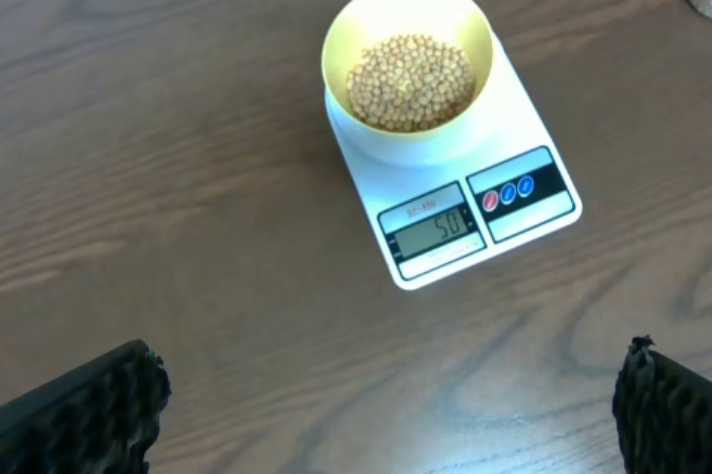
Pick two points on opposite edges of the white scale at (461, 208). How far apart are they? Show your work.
Physical size: about 15.1 cm
Opposite edges: (360, 196), (541, 121)
Size in the image = sqrt((541 - 360)^2 + (196 - 121)^2) = 196 px
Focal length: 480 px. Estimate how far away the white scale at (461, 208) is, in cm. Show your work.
Distance = focal length * physical size / size in the image = 480 * 15.1 / 196 = 37.0 cm
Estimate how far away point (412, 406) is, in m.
0.35
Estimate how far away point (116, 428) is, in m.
0.08
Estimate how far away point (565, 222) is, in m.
0.36
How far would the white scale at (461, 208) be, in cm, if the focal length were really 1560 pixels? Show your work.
Distance = focal length * physical size / size in the image = 1560 * 15.1 / 196 = 120.2 cm
